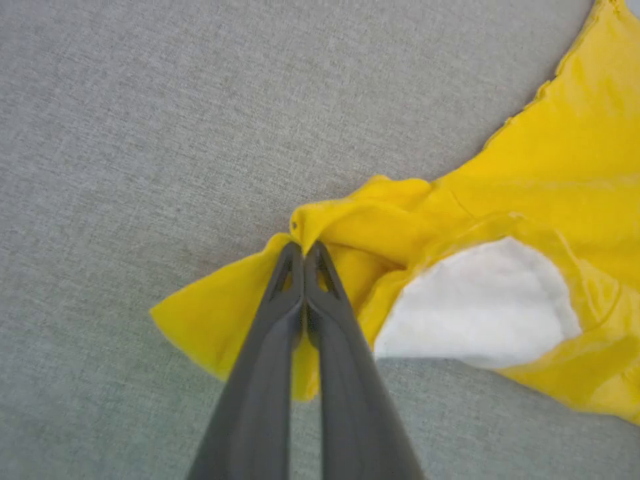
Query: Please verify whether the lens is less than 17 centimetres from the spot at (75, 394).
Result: Yep.
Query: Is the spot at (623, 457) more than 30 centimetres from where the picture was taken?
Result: Nope.
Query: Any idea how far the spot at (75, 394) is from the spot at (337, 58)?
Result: 17.2 centimetres.
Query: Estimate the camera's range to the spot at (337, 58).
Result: 15.0 centimetres.
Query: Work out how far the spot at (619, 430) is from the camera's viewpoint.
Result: 15.8 centimetres.
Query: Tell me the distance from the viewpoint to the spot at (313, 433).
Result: 12.2 centimetres.
